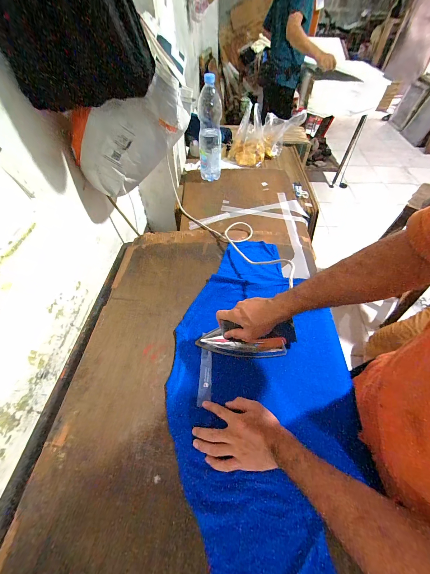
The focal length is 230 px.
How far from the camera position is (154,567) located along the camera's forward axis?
1.143 ft

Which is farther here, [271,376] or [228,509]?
[271,376]

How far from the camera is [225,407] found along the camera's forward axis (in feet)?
1.523

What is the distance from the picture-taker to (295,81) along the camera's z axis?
201.7 centimetres

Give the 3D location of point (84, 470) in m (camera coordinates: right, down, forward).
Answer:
(-0.236, 0.330, 0.418)

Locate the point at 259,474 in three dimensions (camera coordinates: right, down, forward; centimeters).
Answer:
(7.8, 32.8, 40.7)

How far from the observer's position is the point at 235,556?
349 millimetres

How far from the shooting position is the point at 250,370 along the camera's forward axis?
533 millimetres

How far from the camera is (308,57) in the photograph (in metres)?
1.653

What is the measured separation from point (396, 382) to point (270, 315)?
19.9 cm

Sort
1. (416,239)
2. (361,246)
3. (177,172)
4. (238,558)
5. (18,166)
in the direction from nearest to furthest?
(416,239)
(238,558)
(18,166)
(177,172)
(361,246)

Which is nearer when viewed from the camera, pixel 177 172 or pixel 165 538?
pixel 165 538

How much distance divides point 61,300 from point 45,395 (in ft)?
0.704

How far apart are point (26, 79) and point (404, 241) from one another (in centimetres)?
66.5

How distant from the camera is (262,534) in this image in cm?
36.5

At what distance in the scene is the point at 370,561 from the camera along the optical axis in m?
0.224

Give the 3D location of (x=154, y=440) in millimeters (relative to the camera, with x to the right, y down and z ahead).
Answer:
(-116, 295, 446)

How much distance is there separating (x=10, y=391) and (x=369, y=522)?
58.3 centimetres

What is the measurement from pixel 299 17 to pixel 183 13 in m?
0.918

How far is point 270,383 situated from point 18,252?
0.572 meters

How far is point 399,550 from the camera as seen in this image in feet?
0.704

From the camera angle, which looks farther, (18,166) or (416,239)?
(18,166)

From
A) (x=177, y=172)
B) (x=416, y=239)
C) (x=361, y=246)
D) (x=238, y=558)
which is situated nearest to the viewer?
(x=416, y=239)
